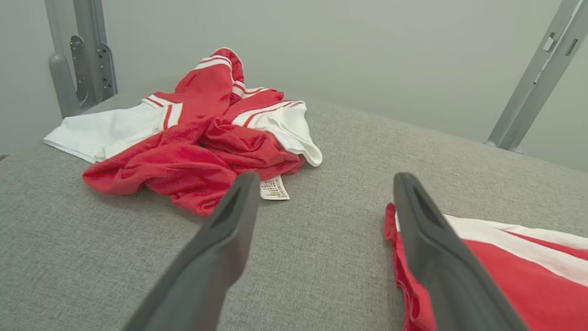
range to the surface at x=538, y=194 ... 35 centimetres
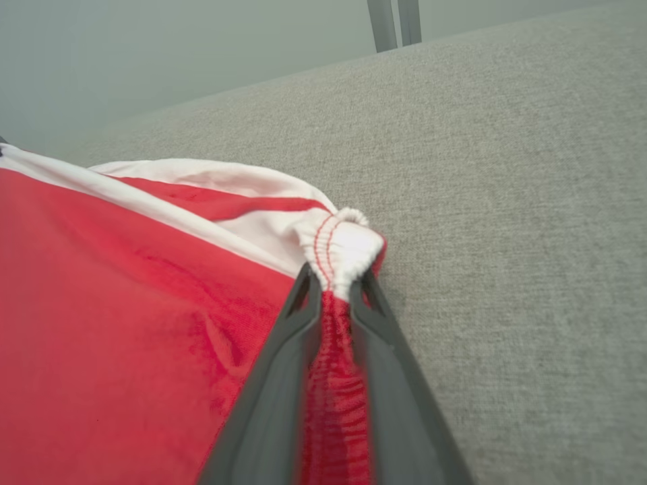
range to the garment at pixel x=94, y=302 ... 14 centimetres
